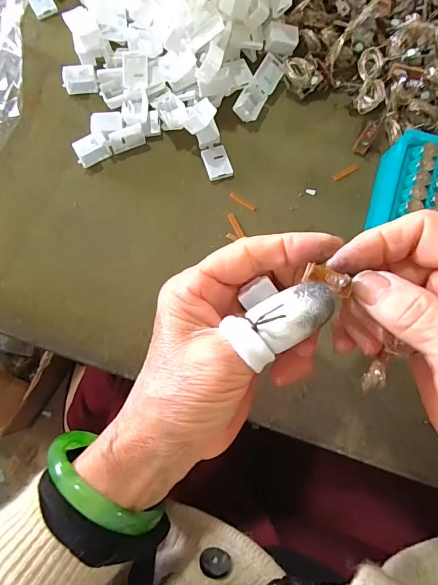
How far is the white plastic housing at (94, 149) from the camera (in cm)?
31.4
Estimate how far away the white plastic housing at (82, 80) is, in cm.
32.8
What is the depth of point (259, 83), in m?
0.317
